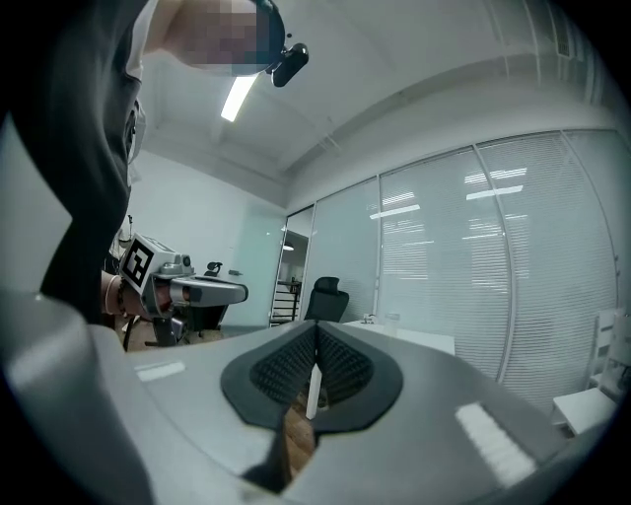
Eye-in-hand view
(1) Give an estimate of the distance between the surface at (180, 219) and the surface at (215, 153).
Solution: 1.44 m
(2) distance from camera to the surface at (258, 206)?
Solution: 2.81 m
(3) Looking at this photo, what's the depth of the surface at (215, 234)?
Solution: 2.24 m
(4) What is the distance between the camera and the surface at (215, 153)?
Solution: 2.25 m
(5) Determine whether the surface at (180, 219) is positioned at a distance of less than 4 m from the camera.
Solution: yes
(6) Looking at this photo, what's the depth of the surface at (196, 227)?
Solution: 2.03 m
